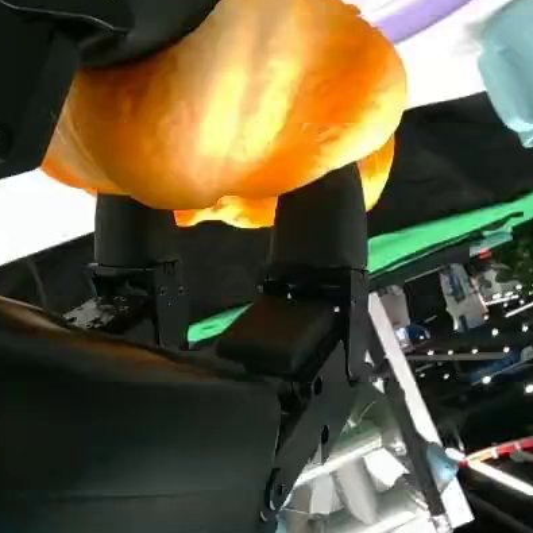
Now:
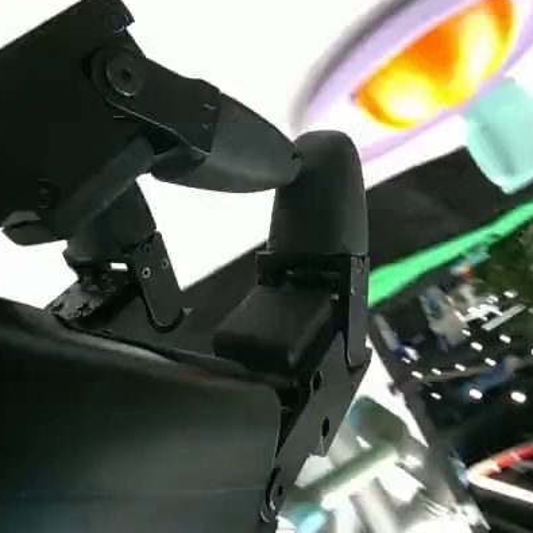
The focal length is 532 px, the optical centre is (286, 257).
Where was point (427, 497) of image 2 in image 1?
[410, 485]
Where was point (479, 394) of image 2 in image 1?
[489, 380]
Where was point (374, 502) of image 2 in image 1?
[355, 482]
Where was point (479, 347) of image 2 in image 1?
[496, 332]
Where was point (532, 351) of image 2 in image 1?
out of view
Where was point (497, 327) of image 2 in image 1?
[516, 314]
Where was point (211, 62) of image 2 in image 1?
out of view
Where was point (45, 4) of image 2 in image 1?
out of view
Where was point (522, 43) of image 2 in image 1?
out of view
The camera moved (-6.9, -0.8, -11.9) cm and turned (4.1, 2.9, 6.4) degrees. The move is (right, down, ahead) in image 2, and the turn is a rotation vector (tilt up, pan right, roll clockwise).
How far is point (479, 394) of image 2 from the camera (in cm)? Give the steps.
In image 1: (489, 380)
Lens distortion: small
Without the rotation = (489, 380) rotated by (-4.1, -2.9, -6.4) degrees = (476, 396)
Parallax in x = 476 - 479 = -3 px, too small to triangulate
Depth ≈ 463.8 cm
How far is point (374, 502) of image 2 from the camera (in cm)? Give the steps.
In image 1: (355, 482)
Lens distortion: small
Without the rotation = (355, 482) rotated by (-4.1, -2.9, -6.4) degrees = (357, 519)
Parallax in x = 357 - 374 = -17 px
Pixels from centre = 357 - 286 = 71 px
Depth = (focal length * move right - pixels from centre * move ahead) / parallax = (532 * (-6.9) - 71 * (-11.9)) / (-17) = (-3670.8 - (-844.9)) / (-17) = -2825.9 / (-17) = 166.2 cm
